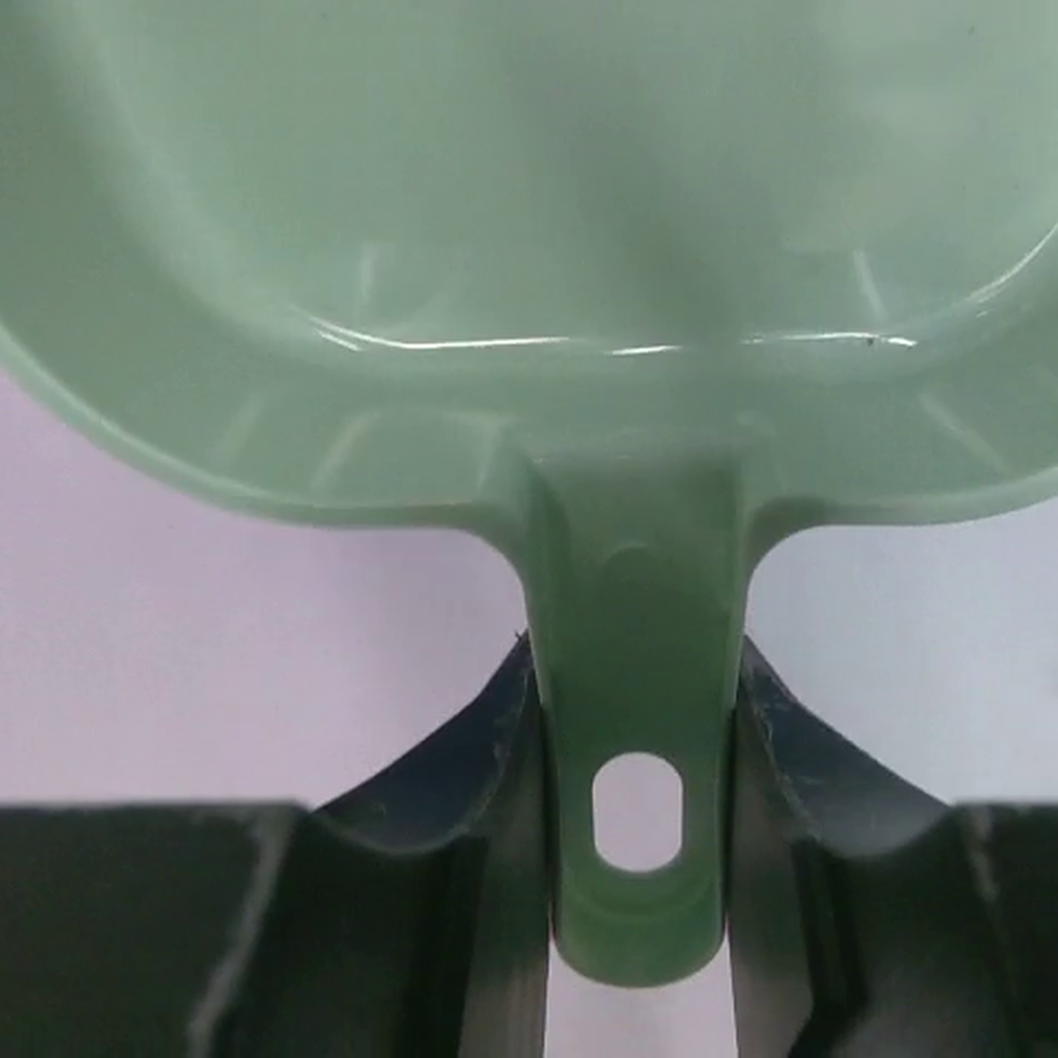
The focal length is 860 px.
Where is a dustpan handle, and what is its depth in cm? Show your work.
Position in the image: (635, 563)
Endpoints: (550, 722), (727, 707)
Apparent size = sqrt((727 - 550)**2 + (722 - 707)**2) = 178 px
Real size ~ 2.2 cm
Distance = focal length * real size / apparent size = 860 * 2.2 / 178 = 10.6 cm
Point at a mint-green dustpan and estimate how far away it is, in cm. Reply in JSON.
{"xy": [627, 292], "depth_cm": 11.2}
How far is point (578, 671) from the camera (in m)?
0.104
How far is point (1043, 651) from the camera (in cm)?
43.4
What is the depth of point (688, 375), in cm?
11.3
